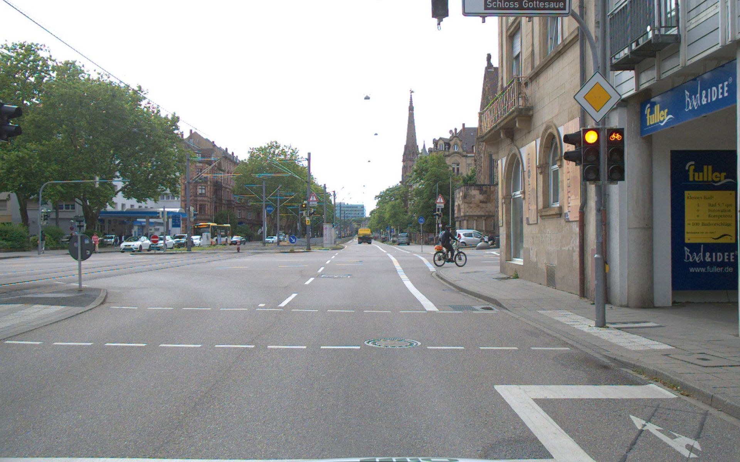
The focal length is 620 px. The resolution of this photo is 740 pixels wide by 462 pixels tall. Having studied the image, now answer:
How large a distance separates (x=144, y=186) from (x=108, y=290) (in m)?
62.9

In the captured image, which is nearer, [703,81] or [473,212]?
[703,81]

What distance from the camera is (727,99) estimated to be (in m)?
9.26

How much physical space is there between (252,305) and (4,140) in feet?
17.4

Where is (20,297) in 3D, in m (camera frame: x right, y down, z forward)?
(-7.50, 1.41, 13.10)

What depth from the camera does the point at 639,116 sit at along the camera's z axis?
39.8 feet

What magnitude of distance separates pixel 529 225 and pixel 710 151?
6287 millimetres

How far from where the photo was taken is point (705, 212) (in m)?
12.4

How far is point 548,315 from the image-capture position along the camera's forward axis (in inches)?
453

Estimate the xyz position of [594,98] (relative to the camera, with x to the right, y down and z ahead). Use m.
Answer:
(3.51, -1.98, 10.02)

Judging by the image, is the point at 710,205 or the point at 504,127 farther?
the point at 504,127

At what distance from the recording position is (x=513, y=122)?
18871mm

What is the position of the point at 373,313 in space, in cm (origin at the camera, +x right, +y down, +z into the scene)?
(-5, 155, 1177)

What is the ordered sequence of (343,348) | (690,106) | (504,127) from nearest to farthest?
(343,348) → (690,106) → (504,127)

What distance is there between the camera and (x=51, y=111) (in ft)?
223

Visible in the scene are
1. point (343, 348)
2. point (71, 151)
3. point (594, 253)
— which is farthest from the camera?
point (71, 151)

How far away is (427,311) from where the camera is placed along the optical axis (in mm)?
12148

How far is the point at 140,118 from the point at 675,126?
7458 centimetres

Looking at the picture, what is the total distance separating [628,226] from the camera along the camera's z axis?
12.3 meters

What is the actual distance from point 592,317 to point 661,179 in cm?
322

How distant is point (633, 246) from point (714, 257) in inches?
67.0

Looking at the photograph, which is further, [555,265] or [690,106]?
[555,265]

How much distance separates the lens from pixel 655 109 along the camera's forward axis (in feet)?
38.0
